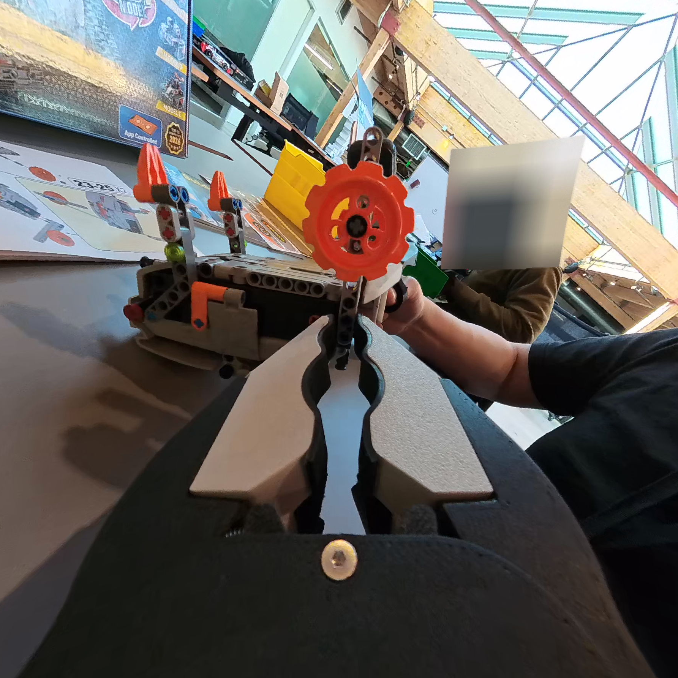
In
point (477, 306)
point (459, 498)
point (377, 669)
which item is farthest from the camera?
point (477, 306)

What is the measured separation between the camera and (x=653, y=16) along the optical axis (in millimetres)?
4547

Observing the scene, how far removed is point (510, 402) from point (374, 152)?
1.317ft

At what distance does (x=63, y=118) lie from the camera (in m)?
0.25

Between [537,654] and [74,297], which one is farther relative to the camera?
[74,297]

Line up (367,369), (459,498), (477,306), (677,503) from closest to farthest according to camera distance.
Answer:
(459,498) < (367,369) < (677,503) < (477,306)

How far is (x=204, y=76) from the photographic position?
1916mm

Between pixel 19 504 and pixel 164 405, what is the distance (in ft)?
0.20

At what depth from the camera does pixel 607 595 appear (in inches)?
1.83

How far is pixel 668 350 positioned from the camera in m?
0.28

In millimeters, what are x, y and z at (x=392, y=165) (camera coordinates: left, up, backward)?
(-47, 148, -263)

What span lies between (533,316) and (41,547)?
103.7cm

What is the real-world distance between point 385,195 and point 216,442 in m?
0.10

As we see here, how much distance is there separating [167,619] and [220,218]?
0.40 m

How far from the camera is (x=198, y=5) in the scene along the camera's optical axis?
4161 millimetres

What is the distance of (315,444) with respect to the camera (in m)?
0.07

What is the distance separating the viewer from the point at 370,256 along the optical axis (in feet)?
0.37

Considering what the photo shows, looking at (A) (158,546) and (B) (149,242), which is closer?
(A) (158,546)

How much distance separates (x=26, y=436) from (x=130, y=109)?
12.65 inches

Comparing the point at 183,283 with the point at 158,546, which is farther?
the point at 183,283

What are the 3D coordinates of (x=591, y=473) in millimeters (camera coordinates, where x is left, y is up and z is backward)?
(-217, -115, -251)

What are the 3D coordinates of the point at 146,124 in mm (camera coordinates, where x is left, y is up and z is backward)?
(192, 215, -319)

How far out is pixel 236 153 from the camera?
71.6cm
